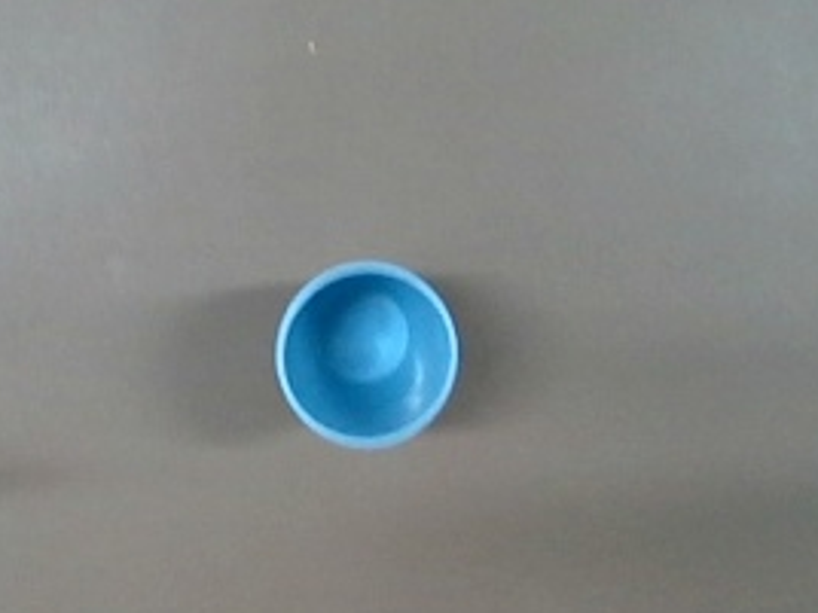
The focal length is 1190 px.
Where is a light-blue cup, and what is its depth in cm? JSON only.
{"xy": [364, 349], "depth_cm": 61.1}
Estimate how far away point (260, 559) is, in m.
0.63
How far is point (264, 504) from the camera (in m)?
0.63
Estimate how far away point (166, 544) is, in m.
0.64
